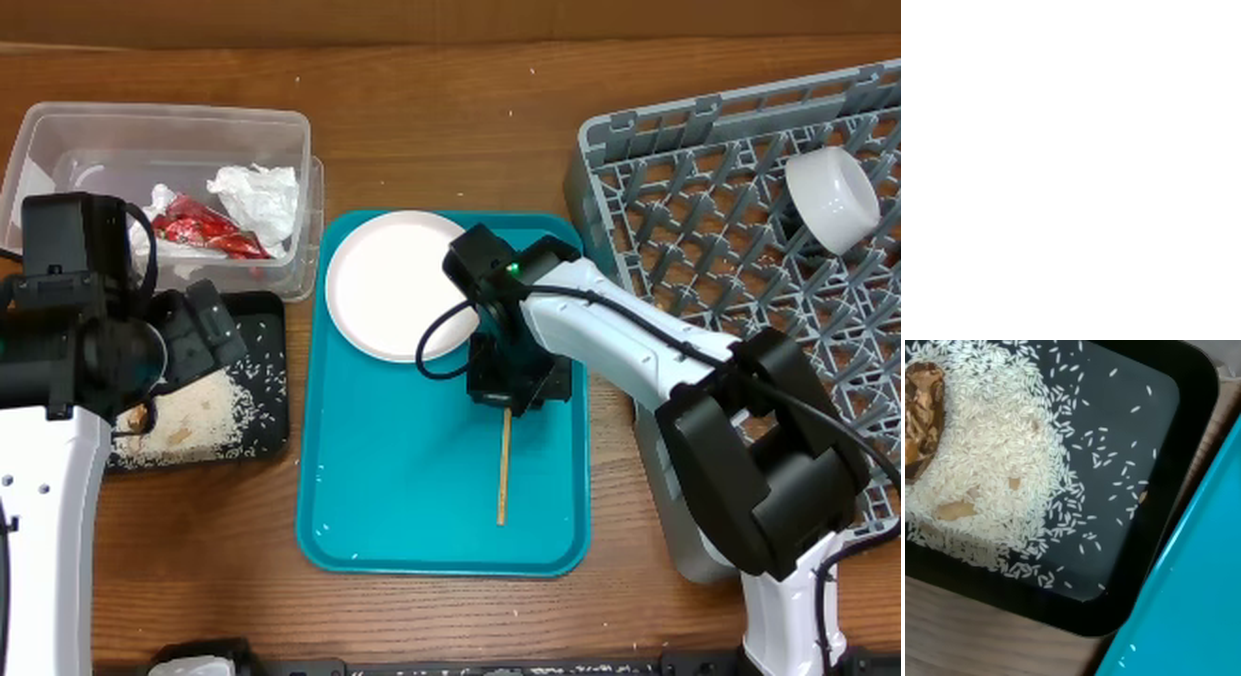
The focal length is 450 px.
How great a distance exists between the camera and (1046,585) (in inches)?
12.07

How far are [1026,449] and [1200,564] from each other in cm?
14.5

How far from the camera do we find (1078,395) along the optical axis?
0.962 ft

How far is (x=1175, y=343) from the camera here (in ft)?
0.845

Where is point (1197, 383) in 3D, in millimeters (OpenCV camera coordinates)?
(78, -78, 278)

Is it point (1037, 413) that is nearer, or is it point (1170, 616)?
point (1037, 413)

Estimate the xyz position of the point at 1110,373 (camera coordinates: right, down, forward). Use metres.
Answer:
(0.024, -0.089, 0.294)

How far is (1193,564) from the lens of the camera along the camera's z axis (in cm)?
31.4

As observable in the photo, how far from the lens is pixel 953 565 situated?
0.297 meters

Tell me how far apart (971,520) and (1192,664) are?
188mm

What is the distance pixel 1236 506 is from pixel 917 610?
0.758ft

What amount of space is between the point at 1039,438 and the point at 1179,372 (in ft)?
0.327

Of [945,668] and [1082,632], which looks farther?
[945,668]

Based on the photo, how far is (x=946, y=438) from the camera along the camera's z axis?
0.937 feet

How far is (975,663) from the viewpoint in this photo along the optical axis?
1.021 ft

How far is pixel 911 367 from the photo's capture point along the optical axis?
259mm

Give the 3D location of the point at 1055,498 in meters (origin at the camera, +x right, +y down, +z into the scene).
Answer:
(-0.012, -0.007, 0.299)

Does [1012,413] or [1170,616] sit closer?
[1012,413]

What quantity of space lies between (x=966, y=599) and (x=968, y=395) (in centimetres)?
13.7

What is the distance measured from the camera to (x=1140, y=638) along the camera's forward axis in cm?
31.6
